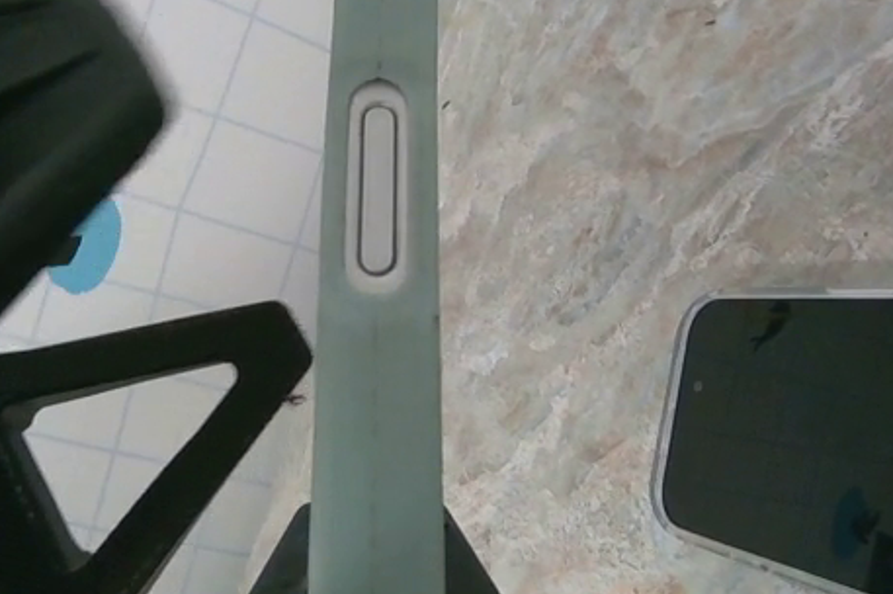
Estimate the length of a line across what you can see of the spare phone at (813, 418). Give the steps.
True span ≈ 7.3 cm
Edges: (812, 583), (815, 292)
Span in the image = √((815 − 812)² + (583 − 292)²) = 291 px
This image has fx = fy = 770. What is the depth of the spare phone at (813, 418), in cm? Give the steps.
Depth = focal length × true span ÷ span in the image = 770 × 7.3 ÷ 291 = 19.3 cm
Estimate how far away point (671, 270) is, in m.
0.275
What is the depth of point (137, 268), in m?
0.625
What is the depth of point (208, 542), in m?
0.653
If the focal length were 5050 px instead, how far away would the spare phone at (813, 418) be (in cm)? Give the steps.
Depth = focal length × true span ÷ span in the image = 5050 × 7.3 ÷ 291 = 126.7 cm
